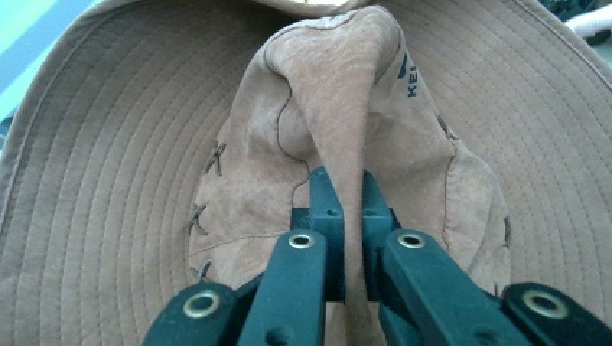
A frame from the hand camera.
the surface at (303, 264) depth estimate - 6.6 cm
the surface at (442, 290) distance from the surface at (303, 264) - 2.7 cm
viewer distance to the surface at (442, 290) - 5.8 cm
